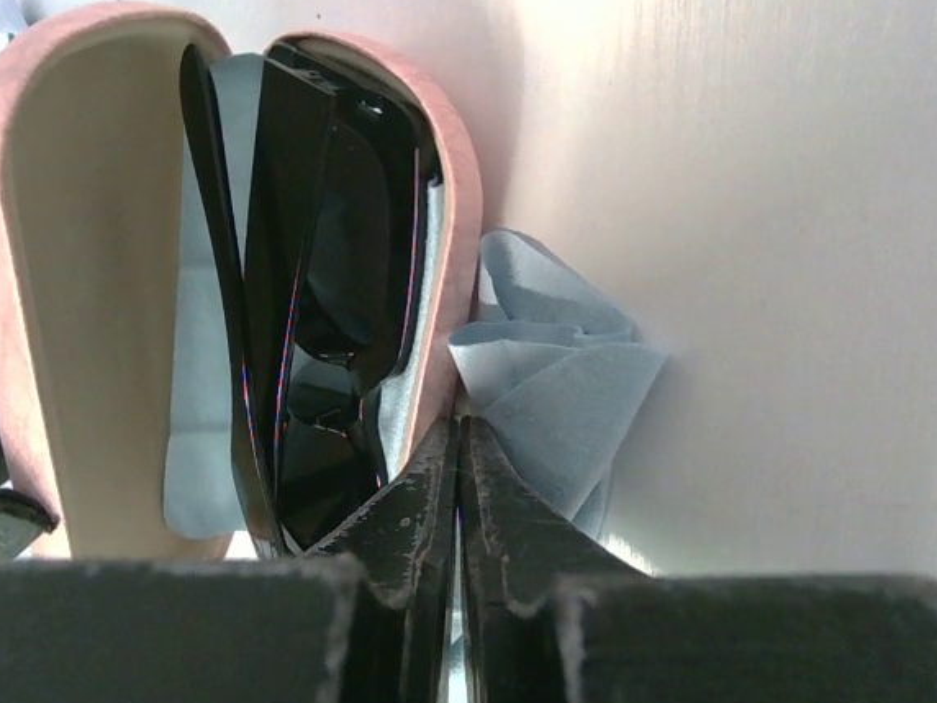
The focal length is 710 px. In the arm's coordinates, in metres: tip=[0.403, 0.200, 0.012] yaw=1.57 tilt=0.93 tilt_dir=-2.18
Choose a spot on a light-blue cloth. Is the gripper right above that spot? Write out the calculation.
Light-blue cloth: pixel (557, 371)
Where the gripper would land: (471, 421)
Gap right in the picture ≈ 0.029 m
Gap up in the picture ≈ 0.025 m
Picture right, in the arm's axes = (cos(yaw), sin(yaw)) = (cos(1.57), sin(1.57)) = (0.001, 1.000)
Picture up, in the arm's axes = (-sin(yaw), cos(yaw)) = (-1.000, 0.001)
Move = gap right · picture right + gap up · picture up = 0.029 · (0.001, 1.000) + 0.025 · (-1.000, 0.001) = (-0.025, 0.029) m
Goal = tip + move = (0.403, 0.200) + (-0.025, 0.029) = (0.378, 0.229) m
Length of the move = √((-0.025)² + 0.029²) = 0.038 m
Lined up (within 0.02 m)? 0.038 ≥ 0.02, so no
